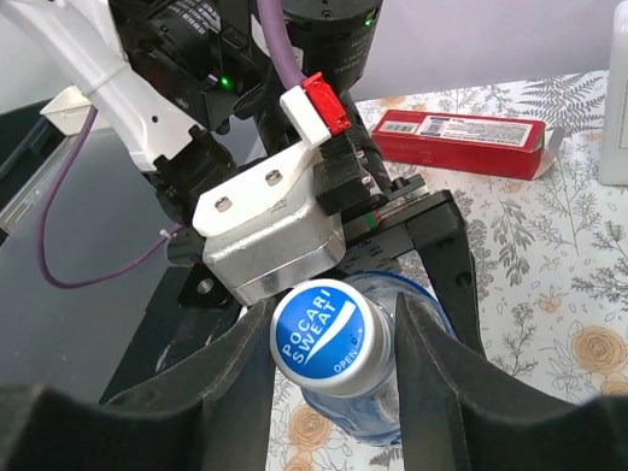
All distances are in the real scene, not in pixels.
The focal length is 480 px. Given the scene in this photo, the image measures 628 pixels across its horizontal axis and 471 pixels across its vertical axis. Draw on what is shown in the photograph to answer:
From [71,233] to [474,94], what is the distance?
619 millimetres

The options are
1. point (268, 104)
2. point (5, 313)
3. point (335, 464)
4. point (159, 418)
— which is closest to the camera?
point (159, 418)

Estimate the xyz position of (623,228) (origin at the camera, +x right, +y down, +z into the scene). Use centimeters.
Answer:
(27.9, -0.7, 40.8)

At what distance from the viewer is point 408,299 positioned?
13.7 cm

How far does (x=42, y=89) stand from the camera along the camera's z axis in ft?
7.074

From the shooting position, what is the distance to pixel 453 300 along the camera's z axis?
219 mm

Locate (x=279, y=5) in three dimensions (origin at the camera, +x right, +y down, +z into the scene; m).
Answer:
(-0.010, -0.068, 0.142)

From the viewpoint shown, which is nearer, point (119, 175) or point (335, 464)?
point (335, 464)

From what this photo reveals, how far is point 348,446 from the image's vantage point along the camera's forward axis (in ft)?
1.213

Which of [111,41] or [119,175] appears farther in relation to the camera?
[119,175]

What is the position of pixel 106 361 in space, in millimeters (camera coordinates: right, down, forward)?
(-228, 140, 531)

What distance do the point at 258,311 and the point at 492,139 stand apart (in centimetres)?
42.9

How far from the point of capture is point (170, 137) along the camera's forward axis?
1.473 feet

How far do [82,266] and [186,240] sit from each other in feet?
0.554

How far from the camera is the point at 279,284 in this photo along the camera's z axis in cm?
15.4

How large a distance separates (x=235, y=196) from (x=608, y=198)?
410 millimetres

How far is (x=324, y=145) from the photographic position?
148mm

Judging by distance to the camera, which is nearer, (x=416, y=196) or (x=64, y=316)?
(x=416, y=196)

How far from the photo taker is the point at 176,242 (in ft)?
2.044

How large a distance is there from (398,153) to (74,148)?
342 millimetres

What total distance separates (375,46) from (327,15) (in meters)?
0.530

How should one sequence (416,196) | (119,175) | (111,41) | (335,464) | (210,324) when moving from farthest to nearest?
(119,175), (210,324), (335,464), (111,41), (416,196)

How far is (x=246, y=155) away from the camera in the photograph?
712 millimetres
